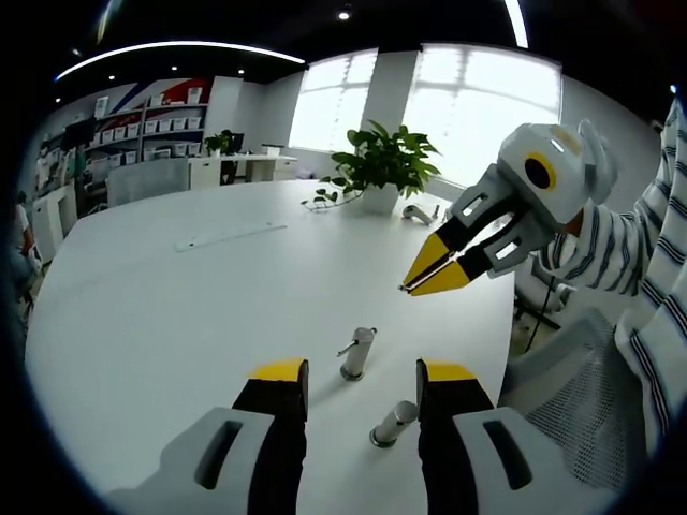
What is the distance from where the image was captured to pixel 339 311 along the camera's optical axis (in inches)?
12.66

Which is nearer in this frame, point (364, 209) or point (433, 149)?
point (433, 149)

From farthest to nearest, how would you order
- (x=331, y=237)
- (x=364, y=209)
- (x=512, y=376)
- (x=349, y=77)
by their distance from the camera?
(x=349, y=77) > (x=364, y=209) > (x=331, y=237) > (x=512, y=376)

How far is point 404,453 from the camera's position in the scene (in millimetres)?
151

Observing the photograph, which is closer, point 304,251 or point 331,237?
point 304,251

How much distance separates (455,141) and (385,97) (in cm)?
108.1

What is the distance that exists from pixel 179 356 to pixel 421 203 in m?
1.353

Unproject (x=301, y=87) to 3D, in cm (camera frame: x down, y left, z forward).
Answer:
(-319.9, 106.1, 314.8)

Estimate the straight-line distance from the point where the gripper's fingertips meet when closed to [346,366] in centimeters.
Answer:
12.1

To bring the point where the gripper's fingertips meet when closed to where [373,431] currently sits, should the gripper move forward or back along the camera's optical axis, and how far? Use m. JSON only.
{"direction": "forward", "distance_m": 0.052}

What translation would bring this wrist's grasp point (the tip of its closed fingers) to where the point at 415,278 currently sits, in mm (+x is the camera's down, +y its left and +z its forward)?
(-46, -41, 58)

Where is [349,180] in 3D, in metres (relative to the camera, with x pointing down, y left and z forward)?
(-0.289, 0.034, 0.770)

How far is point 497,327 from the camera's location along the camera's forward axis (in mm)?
348

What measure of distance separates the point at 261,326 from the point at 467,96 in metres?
2.722

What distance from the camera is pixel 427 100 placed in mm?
2027

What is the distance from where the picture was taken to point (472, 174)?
6.574 feet

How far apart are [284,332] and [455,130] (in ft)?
8.284

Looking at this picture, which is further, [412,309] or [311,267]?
[311,267]

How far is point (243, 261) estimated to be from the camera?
0.381 metres

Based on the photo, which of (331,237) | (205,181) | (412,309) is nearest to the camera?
(412,309)

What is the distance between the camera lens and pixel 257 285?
1.087 ft

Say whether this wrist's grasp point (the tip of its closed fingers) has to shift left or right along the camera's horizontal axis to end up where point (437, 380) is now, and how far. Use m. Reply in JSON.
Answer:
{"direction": "right", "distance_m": 0.030}

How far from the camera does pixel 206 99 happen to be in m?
2.964

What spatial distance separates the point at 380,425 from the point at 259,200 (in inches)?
30.95

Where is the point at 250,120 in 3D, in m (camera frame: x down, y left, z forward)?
(-3.213, 2.462, 3.989)

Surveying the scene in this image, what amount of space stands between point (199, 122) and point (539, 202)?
17.431ft

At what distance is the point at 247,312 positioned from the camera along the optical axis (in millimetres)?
275
